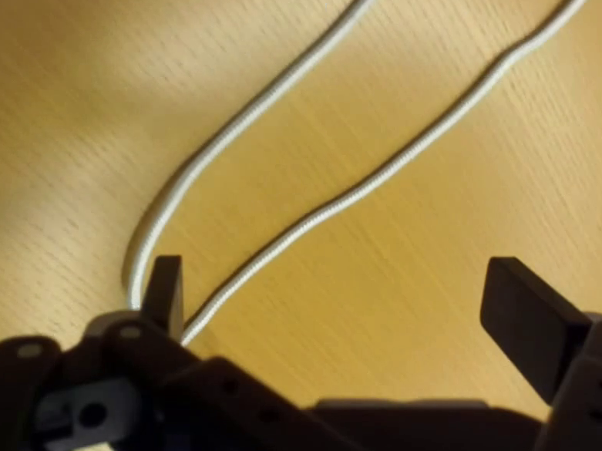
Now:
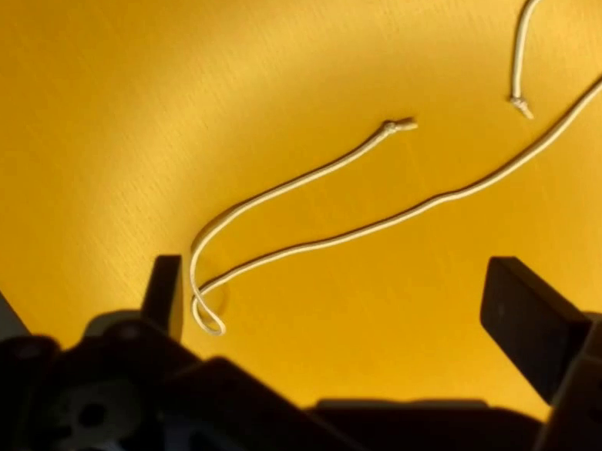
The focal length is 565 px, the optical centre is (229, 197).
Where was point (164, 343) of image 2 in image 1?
on the gripper
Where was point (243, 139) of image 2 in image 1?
[154, 23]
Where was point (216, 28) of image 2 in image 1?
out of view
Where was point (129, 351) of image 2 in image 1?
on the gripper
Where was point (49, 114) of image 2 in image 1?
out of view
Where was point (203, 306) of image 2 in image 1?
hidden
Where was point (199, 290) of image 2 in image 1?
hidden
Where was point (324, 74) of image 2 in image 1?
out of view
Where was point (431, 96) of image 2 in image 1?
out of view
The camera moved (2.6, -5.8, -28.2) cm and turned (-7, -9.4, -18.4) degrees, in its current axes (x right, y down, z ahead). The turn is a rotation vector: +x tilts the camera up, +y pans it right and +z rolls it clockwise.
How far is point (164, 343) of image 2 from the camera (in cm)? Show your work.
Match in image 1: it moves with the camera, so can't triangulate
Estimated depth ~ 11.2 cm
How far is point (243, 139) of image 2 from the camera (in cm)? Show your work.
Match in image 1: (154, 23)
Lens distortion: small
With the camera's turn undone = (154, 23) rotated by (7, 9.4, 18.4) degrees = (317, -56)
Shift in y = -56 - 139 = -195 px
Pixels from centre = -56 - 197 = -253 px
Depth = (focal length * move down - pixels from centre * move ahead) / shift = (565 * (-5.8) - (-253) * (-28.2)) / (-195) = (-3277 - 7134.6) / (-195) = -10411.6 / (-195) = 53.4 cm
